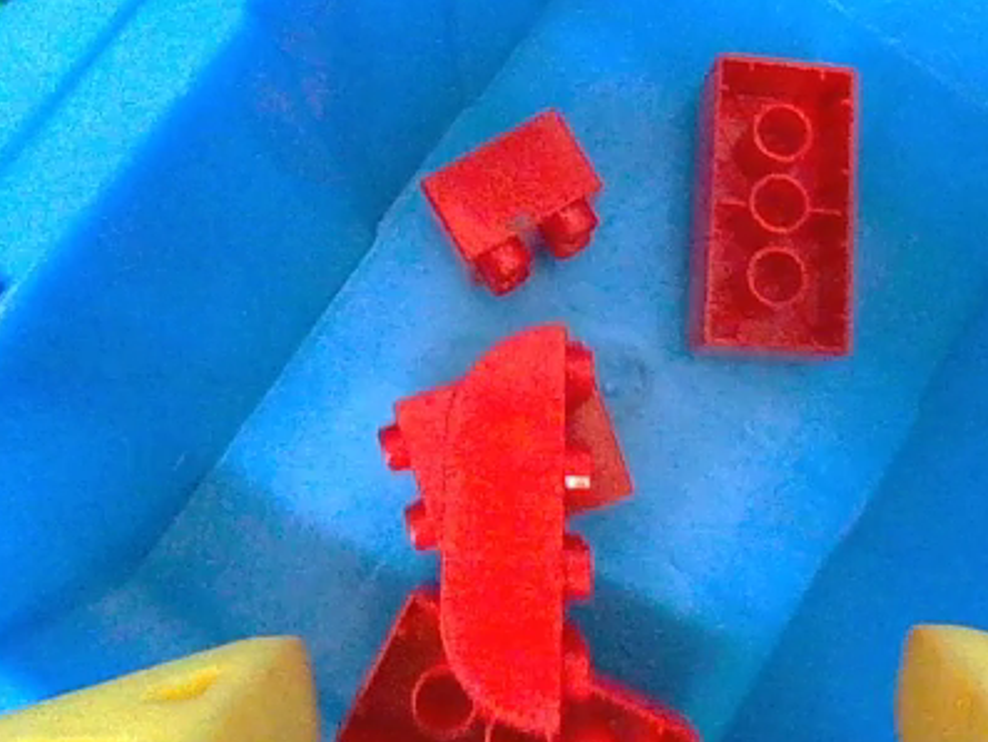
Taken left-right from the claw, the long red lego seen at (x=780, y=123) is located 4 cm to the right.
Measured sideways from the fingers, the position of the blue tray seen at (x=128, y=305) is 6 cm to the left.
The depth of the blue tray is 13 cm.
The range from the camera to the long red lego seen at (x=780, y=123) is 22 cm.
